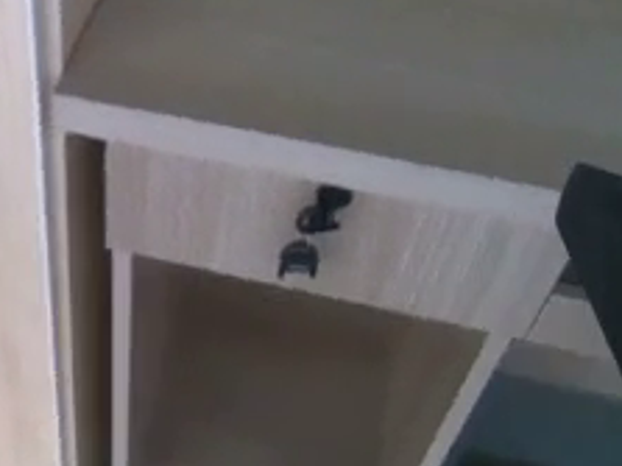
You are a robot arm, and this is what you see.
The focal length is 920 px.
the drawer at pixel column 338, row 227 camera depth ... 58.1 cm
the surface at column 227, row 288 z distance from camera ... 114.4 cm
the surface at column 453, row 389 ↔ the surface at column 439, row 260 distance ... 18.2 cm
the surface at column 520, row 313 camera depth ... 63.3 cm
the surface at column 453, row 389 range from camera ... 75.2 cm
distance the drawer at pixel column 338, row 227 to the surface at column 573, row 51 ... 19.0 cm
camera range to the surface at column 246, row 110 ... 54.0 cm
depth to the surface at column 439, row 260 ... 60.6 cm
